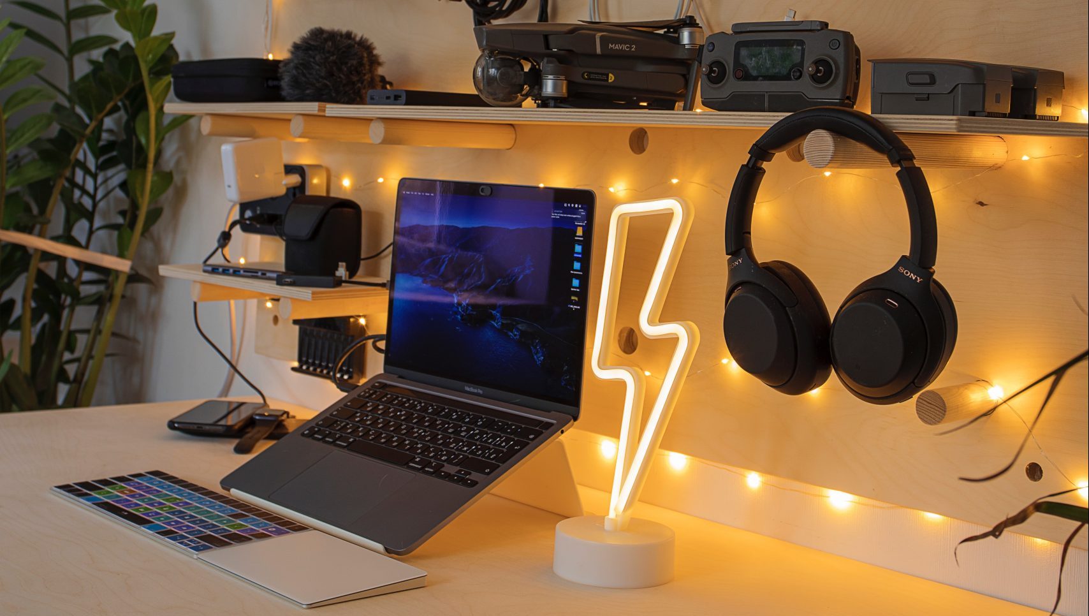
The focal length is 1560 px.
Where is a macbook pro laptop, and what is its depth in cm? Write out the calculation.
Pixel: (447, 368)
Edge pixels: (332, 531), (567, 189)
Apparent span = √((567 - 332)² + (531 - 189)²) = 415 px
Actual span ≈ 33.9 cm
Distance from the camera = focal length × actual span / apparent span = 1560 × 33.9 / 415 = 127.4 cm
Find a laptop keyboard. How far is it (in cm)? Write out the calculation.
Pixel: (427, 432)
Edge pixels: (307, 428), (536, 439)
Apparent span = √((536 - 307)² + (439 - 428)²) = 229 px
Actual span ≈ 18.4 cm
Distance from the camera = focal length × actual span / apparent span = 1560 × 18.4 / 229 = 125.3 cm
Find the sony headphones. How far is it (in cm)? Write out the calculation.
Pixel: (868, 318)
Edge pixels: (794, 113), (866, 400)
Apparent span = √((866 - 794)² + (400 - 113)²) = 296 px
Actual span ≈ 19.2 cm
Distance from the camera = focal length × actual span / apparent span = 1560 × 19.2 / 296 = 101.2 cm
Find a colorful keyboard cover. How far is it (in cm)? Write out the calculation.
Pixel: (176, 512)
Edge pixels: (55, 486), (307, 529)
Apparent span = √((307 - 55)² + (529 - 486)²) = 256 px
Actual span ≈ 19.7 cm
Distance from the camera = focal length × actual span / apparent span = 1560 × 19.7 / 256 = 120.0 cm
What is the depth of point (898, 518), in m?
1.161
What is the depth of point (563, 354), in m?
1.248
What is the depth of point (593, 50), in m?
1.157
